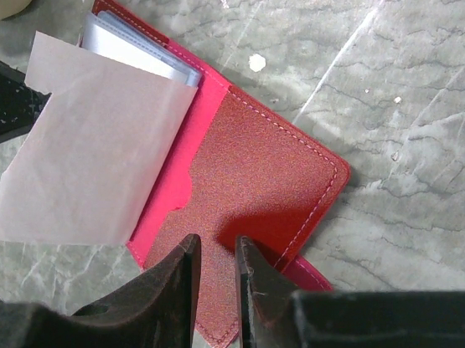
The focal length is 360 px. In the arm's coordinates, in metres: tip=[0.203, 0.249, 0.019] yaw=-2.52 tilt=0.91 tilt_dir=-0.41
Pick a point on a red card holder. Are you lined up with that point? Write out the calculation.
Red card holder: at (250, 183)
Spot straight below the gripper: (230, 240)
Gap right in the picture ≈ 0.010 m
Gap up in the picture ≈ 0.025 m
Picture right, in the arm's axes = (cos(yaw), sin(yaw)) = (cos(-2.52), sin(-2.52)) = (-0.813, -0.582)
Picture up, in the arm's axes = (-sin(yaw), cos(yaw)) = (0.582, -0.813)
Move = gap right · picture right + gap up · picture up = 0.010 · (-0.813, -0.582) + 0.025 · (0.582, -0.813) = (0.006, -0.026) m
New position = tip + move = (0.203, 0.249) + (0.006, -0.026) = (0.209, 0.223) m
Length of the move = √(0.006² + (-0.026)²) = 0.027 m
Lined up (within 0.02 m)? 0.027 ≥ 0.02, so no
